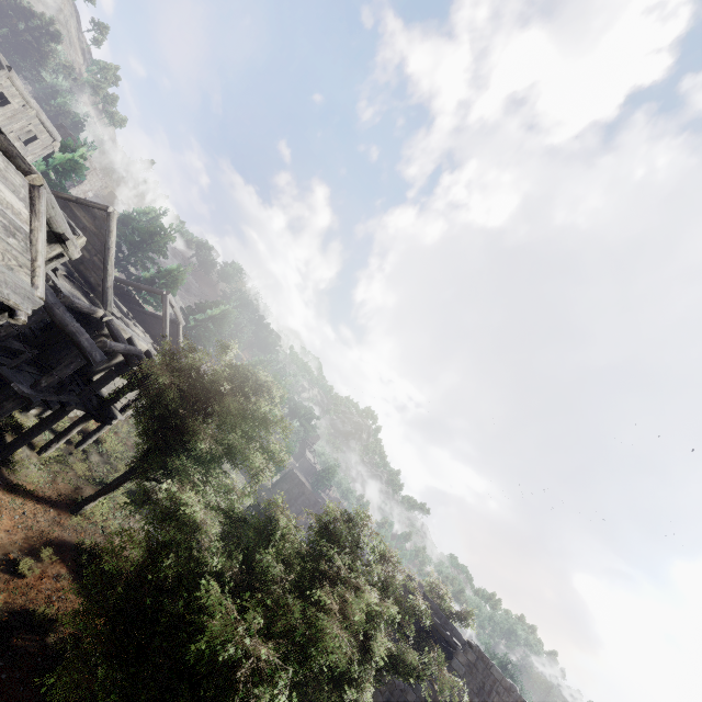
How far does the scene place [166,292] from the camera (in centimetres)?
2620

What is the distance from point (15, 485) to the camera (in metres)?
13.4

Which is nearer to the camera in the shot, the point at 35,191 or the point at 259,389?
the point at 35,191

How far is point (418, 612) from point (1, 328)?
18282mm

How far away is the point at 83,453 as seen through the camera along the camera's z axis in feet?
59.0

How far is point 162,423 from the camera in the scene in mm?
14219

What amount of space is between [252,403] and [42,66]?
258 feet

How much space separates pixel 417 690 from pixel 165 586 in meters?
17.2

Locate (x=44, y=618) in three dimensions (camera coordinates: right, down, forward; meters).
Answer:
(-9.24, 8.05, 10.58)

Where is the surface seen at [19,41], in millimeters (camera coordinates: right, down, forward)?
(-51135, -47755, 54094)

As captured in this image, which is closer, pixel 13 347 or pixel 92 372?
pixel 13 347

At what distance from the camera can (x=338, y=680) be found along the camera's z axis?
34.4 ft

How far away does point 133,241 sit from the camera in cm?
3988

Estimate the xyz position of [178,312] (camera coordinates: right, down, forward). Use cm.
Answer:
(-1408, -317, 2861)

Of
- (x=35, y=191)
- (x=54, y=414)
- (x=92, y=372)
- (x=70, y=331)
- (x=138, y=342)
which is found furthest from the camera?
(x=138, y=342)

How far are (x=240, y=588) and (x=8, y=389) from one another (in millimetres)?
13191

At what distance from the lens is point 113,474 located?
714 inches

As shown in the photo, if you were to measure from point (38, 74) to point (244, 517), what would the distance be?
102218mm

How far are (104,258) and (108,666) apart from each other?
15.9 metres

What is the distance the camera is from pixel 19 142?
21438mm

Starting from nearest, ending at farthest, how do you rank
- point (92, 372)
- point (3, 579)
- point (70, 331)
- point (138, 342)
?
1. point (3, 579)
2. point (70, 331)
3. point (92, 372)
4. point (138, 342)

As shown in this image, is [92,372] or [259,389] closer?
[259,389]

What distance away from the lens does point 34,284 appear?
673cm
